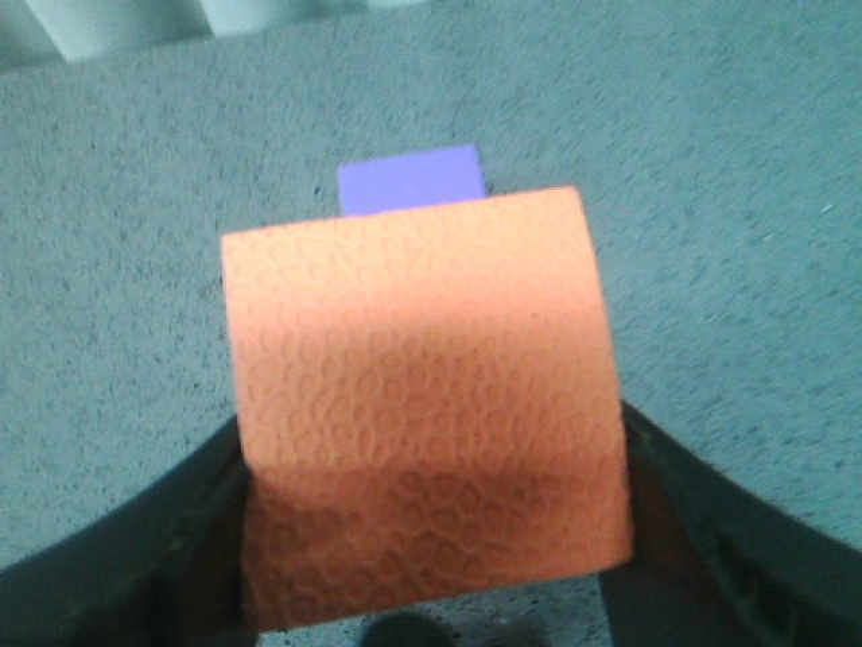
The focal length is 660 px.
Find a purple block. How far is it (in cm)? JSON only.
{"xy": [441, 175], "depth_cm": 27.6}
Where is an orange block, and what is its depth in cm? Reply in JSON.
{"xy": [428, 387], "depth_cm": 9.5}
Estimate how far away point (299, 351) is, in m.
0.09
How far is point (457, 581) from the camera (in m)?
0.09
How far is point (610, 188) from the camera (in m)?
0.34
